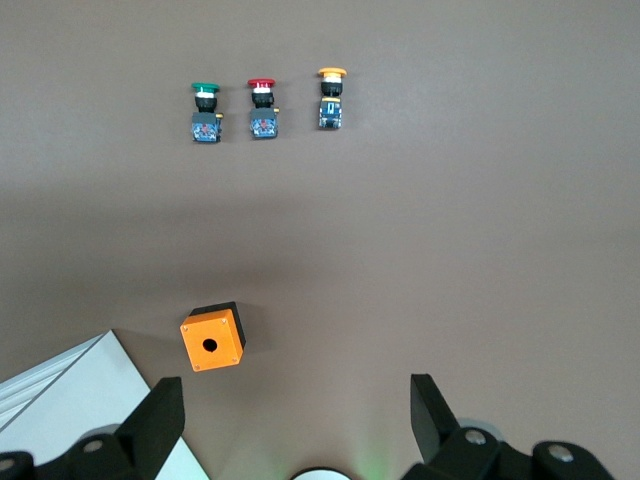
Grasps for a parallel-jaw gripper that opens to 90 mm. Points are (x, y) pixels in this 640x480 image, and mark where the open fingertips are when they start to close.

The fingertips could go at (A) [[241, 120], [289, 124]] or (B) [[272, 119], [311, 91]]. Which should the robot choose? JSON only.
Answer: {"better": "A", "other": "finger_hits_object"}

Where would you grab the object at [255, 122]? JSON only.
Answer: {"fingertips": [[245, 110], [285, 107]]}

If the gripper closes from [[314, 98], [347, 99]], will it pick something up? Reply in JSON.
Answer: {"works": true}

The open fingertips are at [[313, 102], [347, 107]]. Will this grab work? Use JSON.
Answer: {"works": true}

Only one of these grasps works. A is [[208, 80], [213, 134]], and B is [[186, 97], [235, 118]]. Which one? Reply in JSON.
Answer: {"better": "B", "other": "finger_hits_object"}

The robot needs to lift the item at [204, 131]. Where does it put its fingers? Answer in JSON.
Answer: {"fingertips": [[190, 112], [229, 115]]}

